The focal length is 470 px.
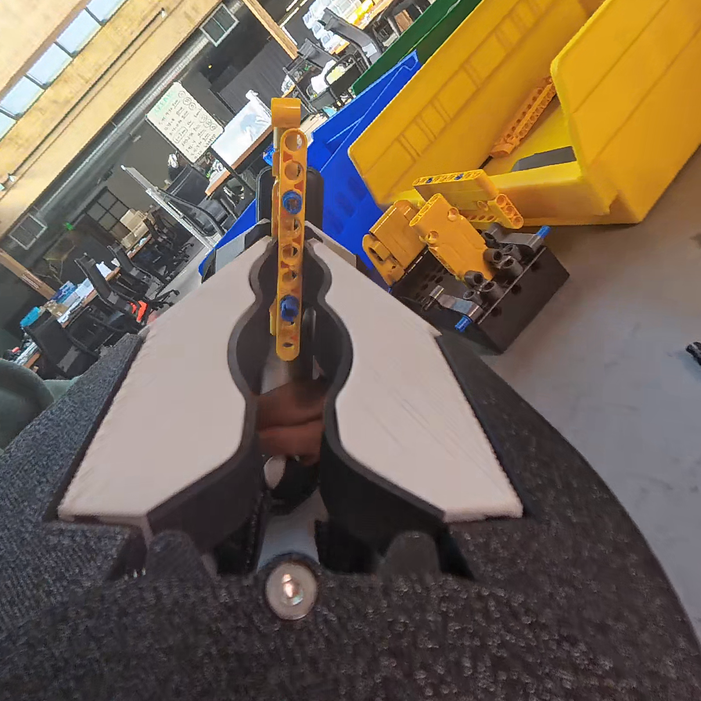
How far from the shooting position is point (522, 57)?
0.42m

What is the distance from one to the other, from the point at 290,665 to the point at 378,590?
0.01m

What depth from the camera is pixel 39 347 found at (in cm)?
304.0

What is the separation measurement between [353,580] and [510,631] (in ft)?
0.05

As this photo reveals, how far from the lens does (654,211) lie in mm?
255

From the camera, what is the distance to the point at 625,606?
63 mm

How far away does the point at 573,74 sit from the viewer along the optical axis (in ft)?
0.66

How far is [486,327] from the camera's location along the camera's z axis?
0.833 ft

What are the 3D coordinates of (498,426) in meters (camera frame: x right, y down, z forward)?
(0.023, 0.011, 0.082)

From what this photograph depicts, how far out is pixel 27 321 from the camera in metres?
4.41

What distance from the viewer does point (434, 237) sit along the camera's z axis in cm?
24.9

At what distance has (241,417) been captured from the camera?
3.04 inches

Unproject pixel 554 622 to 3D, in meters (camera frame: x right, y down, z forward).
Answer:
(0.022, 0.029, 0.060)

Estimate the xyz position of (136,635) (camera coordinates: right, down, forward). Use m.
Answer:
(-0.022, 0.029, 0.050)
